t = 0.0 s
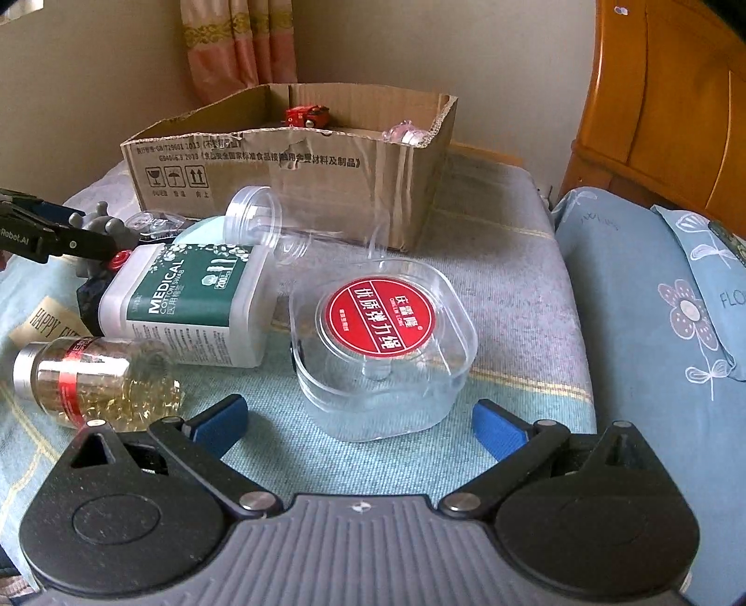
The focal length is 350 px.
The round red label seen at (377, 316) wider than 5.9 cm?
nope
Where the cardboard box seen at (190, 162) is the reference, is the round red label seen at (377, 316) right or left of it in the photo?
right
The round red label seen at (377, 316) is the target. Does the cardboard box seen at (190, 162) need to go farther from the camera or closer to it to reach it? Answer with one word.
closer
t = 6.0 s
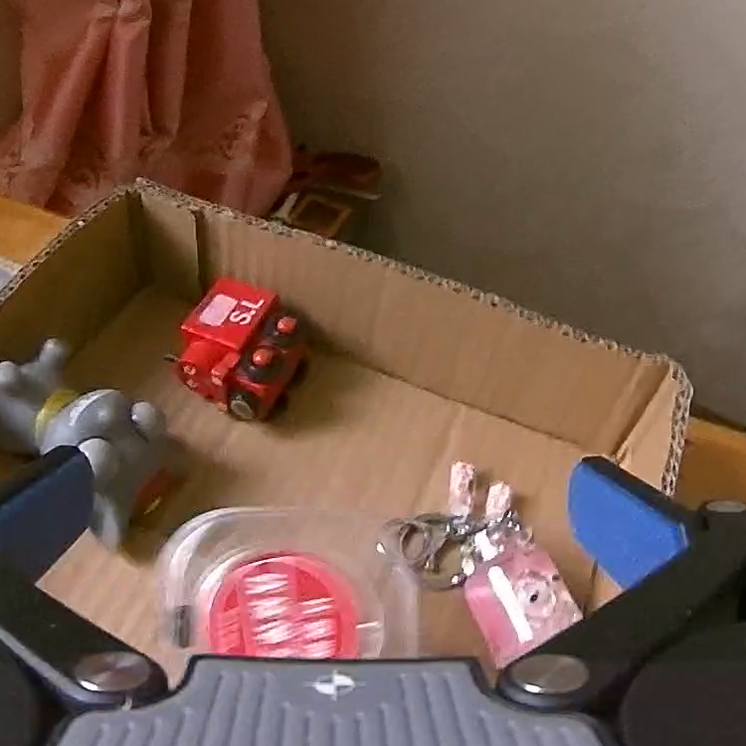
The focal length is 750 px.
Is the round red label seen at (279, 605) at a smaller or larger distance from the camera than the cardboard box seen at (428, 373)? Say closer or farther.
closer
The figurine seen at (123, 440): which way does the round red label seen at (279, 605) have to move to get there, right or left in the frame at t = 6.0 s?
left
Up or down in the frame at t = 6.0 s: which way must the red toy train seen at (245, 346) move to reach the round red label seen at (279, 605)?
down
